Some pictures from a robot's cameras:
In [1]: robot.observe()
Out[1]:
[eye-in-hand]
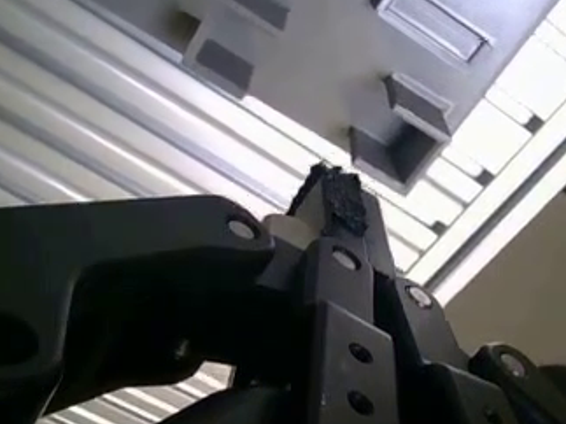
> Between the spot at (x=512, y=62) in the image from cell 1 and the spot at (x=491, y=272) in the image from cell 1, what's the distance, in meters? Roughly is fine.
Around 1.05 m.
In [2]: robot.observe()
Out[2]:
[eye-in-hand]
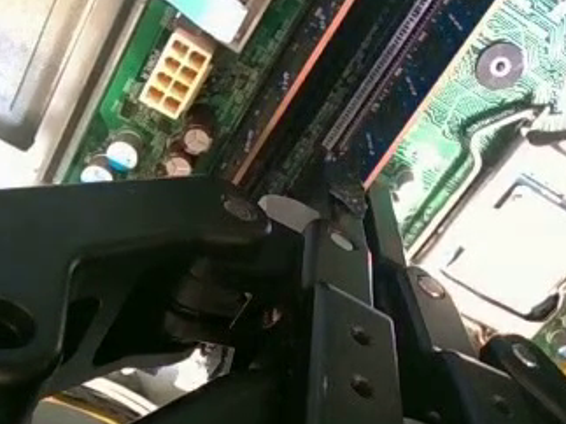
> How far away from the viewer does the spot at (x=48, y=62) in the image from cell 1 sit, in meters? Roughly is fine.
Around 0.36 m.
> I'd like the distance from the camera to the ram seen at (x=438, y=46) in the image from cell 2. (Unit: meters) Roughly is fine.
Around 0.16 m.
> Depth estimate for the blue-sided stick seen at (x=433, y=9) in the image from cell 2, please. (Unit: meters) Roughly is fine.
Around 0.16 m.
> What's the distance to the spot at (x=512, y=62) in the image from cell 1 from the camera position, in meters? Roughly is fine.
Around 0.35 m.
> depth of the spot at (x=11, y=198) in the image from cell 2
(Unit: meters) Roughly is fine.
Around 0.09 m.
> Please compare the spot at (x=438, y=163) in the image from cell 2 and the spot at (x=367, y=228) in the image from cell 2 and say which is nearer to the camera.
The spot at (x=367, y=228) in the image from cell 2.
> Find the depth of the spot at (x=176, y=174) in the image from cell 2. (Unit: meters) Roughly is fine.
Around 0.17 m.
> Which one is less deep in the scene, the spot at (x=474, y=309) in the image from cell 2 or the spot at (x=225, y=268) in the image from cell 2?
The spot at (x=225, y=268) in the image from cell 2.
